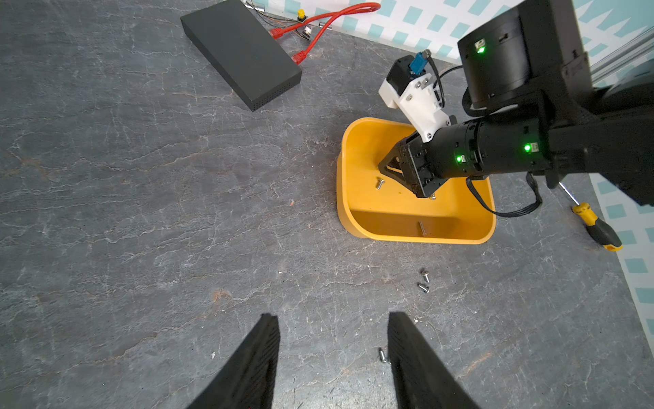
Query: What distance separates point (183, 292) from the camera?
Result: 26.3 centimeters
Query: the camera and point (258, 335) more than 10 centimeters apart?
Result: no
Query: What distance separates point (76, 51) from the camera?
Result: 30.3 centimeters
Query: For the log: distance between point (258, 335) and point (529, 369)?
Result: 48.6 centimeters
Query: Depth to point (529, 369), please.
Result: 35.9 centimeters
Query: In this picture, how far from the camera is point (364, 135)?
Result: 35.0 centimeters
